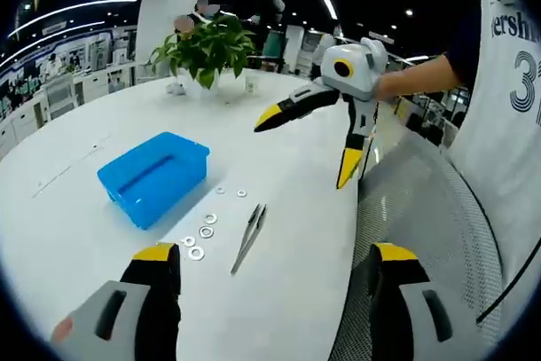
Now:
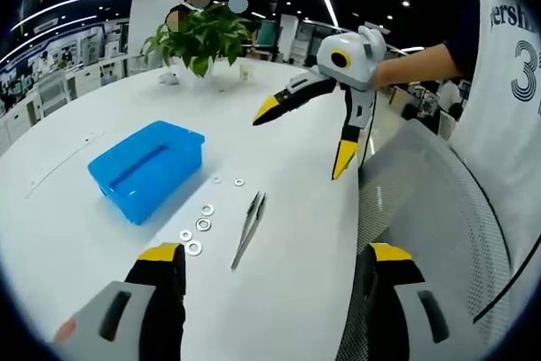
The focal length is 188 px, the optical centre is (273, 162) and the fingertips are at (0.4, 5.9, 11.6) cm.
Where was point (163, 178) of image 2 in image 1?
[169, 187]
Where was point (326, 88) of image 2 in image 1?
[330, 99]
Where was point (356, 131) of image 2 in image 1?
[360, 139]
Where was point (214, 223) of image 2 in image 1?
[216, 231]
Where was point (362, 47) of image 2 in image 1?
[364, 57]
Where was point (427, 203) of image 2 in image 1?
[424, 214]
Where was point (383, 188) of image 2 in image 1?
[383, 199]
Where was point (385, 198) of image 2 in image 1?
[384, 209]
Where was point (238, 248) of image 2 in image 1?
[238, 254]
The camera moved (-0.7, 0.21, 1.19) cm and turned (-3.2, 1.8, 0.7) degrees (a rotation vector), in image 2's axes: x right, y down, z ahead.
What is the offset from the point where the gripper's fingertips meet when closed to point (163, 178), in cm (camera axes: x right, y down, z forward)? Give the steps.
Same point in image 1: (169, 187)
Lens distortion: too large to triangulate
Estimated depth ≈ 21.5 cm
Right of the camera ≈ -14.3 cm
Down from the camera ≈ 2.1 cm
From the fingertips = (right, down, depth) - fingertips = (-14.3, 2.1, 21.5) - (0.4, 5.9, 11.6) = (-14.7, -3.8, 9.9) cm
Between the fingers? no
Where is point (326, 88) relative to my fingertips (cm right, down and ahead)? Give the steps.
Same point in image 1: (330, 99)
Lens distortion: small
Corrected for the turn = (330, 99) rotated by (3.2, -1.8, -0.7) degrees = (324, 87)
Parallax in x = 324 - 326 = -2 px, too small to triangulate
Estimated depth ≈ 24.2 cm
Right of the camera ≈ 7.6 cm
Down from the camera ≈ -10.5 cm
From the fingertips = (right, down, depth) - fingertips = (7.6, -10.5, 24.2) - (0.4, 5.9, 11.6) = (7.2, -16.4, 12.6) cm
Between the fingers? no
